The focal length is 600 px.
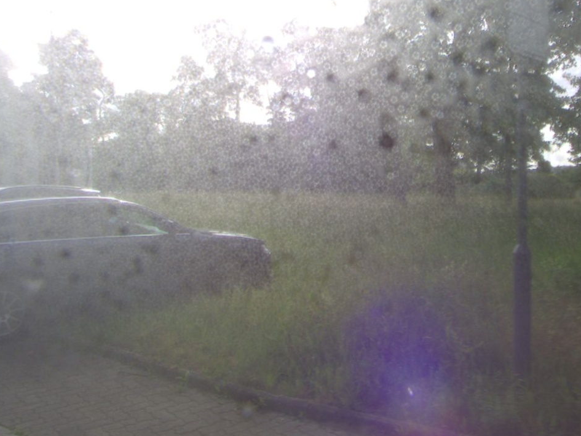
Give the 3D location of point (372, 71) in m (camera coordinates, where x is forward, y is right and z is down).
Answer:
(25.91, 3.60, -6.17)

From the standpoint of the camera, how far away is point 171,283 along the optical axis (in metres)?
7.45

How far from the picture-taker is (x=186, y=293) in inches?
296

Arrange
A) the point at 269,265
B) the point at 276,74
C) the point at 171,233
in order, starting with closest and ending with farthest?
the point at 171,233 → the point at 269,265 → the point at 276,74

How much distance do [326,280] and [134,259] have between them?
7.70 feet

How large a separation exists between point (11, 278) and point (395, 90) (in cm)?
2225

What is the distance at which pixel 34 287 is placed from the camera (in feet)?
22.0

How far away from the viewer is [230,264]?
8008mm

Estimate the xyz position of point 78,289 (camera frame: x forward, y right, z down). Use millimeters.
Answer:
(6866, -2309, 747)

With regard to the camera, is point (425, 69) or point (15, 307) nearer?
point (15, 307)

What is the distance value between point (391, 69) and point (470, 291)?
22612 mm

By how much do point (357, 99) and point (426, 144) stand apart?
17.3 ft

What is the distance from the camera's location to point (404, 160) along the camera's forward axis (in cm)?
3543

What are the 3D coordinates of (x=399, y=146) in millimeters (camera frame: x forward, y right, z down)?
(31418, 5804, -3611)

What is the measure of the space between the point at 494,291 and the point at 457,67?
2806 centimetres

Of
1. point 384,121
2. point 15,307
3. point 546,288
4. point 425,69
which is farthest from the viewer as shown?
point 425,69

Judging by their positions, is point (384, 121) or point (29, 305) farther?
point (384, 121)

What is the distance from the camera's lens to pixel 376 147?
2735 centimetres

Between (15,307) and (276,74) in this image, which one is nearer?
(15,307)

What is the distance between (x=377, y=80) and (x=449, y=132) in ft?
14.8

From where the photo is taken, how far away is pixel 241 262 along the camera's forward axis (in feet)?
26.6

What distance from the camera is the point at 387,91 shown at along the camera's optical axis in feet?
87.5

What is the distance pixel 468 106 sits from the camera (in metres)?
29.8
